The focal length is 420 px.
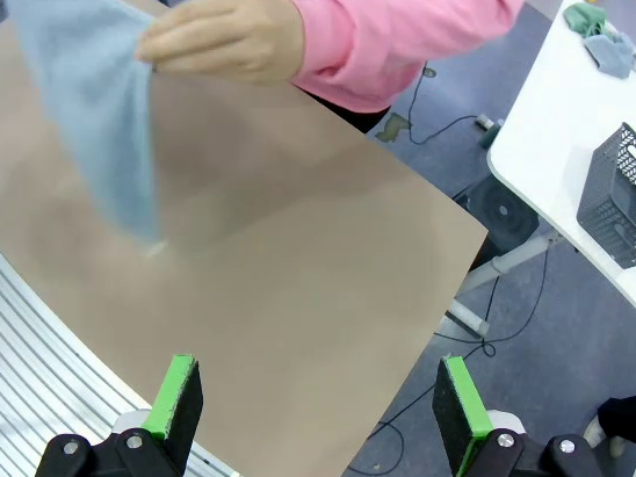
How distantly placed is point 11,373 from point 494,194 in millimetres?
1482

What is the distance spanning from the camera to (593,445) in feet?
4.907

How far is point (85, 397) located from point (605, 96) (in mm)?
1575

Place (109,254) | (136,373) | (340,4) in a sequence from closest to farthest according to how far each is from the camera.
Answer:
1. (340,4)
2. (136,373)
3. (109,254)

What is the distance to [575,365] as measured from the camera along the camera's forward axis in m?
1.679

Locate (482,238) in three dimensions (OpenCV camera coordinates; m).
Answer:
(0.312, -0.001, 0.758)

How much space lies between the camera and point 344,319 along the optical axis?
650 millimetres

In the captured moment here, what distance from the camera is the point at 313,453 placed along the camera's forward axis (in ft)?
1.867

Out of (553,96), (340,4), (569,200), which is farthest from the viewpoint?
(553,96)

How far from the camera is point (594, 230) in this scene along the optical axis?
805mm

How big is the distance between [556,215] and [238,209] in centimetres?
67.3

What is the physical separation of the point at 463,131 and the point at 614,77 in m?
0.927

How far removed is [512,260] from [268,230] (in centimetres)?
81.2

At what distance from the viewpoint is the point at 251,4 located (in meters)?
0.304

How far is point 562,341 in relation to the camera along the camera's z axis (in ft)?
5.604

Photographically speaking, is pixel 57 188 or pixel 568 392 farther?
pixel 568 392

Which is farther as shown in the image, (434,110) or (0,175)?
(434,110)

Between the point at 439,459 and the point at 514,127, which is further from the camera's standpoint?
the point at 439,459

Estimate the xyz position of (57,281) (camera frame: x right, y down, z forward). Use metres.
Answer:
(-0.413, 0.067, 0.576)

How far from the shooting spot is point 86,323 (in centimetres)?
56.6

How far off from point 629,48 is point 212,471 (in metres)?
1.862

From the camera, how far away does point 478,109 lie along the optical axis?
6.850ft

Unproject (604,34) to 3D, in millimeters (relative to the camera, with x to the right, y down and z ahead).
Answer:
(1082, -781, 1193)
